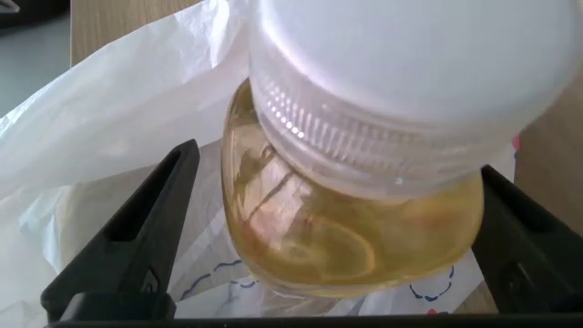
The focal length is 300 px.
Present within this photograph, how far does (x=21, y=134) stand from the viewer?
16.3cm

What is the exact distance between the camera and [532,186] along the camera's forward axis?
7.86 inches

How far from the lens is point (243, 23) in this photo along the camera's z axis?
0.183 metres

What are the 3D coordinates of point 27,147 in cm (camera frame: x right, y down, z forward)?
(-14.9, -0.9, 16.7)

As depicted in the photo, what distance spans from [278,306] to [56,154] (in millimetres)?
161

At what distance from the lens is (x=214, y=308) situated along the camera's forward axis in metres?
0.166

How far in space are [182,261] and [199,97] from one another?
0.109m

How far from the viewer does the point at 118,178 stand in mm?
208

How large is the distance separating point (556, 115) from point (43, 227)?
1.232 feet

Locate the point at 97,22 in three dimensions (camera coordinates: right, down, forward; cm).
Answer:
(-18.4, -13.5, 28.3)

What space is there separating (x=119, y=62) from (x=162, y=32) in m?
0.033

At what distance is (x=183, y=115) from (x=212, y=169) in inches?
1.69

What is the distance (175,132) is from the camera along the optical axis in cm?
21.0

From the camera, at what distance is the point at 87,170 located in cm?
19.4

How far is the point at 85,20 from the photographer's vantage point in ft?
0.932

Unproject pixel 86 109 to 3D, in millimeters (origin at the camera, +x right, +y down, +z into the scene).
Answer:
(-126, -33, 183)

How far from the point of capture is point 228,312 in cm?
16.4
